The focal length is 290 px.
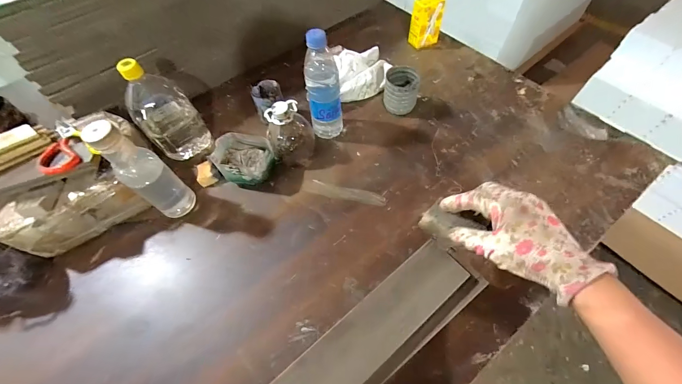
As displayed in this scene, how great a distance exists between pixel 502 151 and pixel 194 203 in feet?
2.00

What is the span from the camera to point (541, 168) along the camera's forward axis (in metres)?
0.56

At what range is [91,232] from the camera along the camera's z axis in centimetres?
51.3

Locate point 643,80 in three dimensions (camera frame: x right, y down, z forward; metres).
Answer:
(0.983, -0.364, 0.949)

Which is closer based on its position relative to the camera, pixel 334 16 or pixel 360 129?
pixel 360 129

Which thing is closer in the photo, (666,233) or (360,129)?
(360,129)

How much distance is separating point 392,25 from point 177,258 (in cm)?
76.1

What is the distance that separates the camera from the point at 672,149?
0.97m

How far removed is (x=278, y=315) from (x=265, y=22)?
66.6 centimetres

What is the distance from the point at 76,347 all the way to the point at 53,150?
31.7 centimetres

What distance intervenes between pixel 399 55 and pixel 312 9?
25.7 centimetres

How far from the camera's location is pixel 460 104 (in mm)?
647

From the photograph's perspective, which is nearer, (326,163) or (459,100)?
(326,163)

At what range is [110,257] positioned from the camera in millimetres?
531

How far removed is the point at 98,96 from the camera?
0.59 meters

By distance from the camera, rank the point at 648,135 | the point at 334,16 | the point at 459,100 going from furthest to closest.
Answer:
the point at 648,135, the point at 334,16, the point at 459,100

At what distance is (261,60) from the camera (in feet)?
2.48

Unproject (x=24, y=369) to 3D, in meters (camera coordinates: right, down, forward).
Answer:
(-0.480, 0.270, 0.443)

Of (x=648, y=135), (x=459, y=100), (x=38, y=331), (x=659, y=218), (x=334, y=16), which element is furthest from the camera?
(x=659, y=218)

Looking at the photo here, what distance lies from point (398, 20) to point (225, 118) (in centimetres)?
53.0

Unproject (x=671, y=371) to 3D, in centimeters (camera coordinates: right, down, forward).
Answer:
(24.0, 13.0, 21.2)

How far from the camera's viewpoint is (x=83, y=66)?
55.6 cm

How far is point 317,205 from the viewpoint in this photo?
1.774ft
